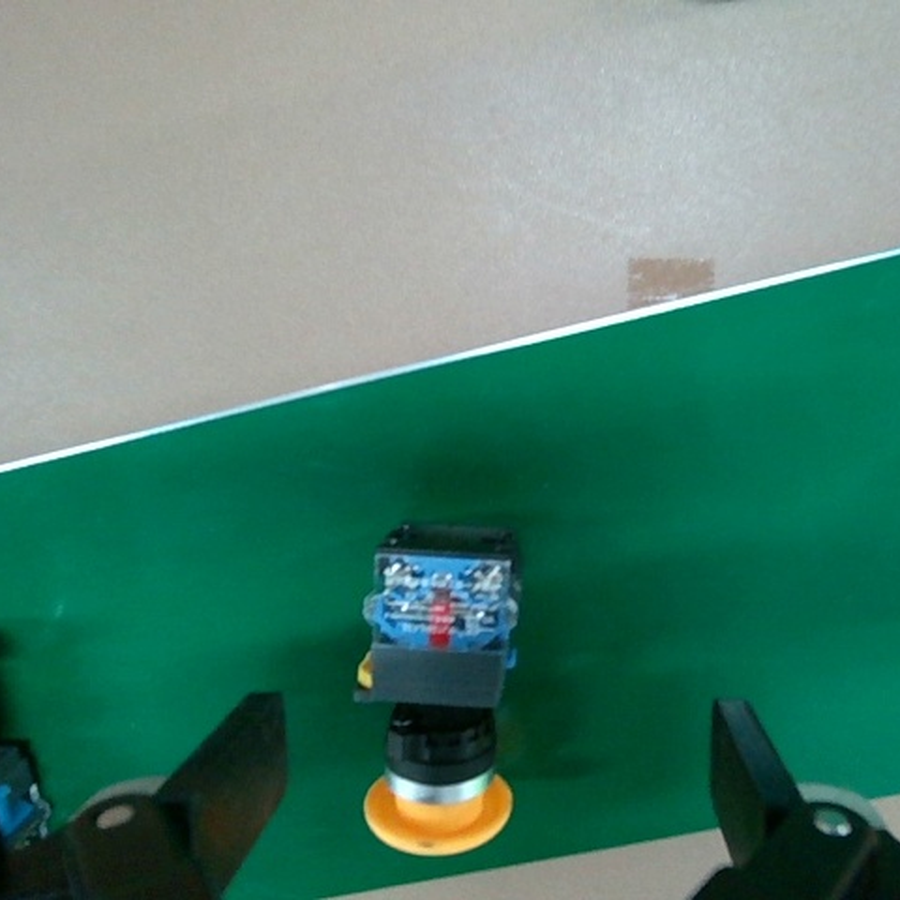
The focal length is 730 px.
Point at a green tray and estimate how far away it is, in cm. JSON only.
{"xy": [754, 486], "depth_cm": 18.9}
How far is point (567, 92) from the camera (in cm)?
23.7
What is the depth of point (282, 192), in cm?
24.7
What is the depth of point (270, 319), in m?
0.256
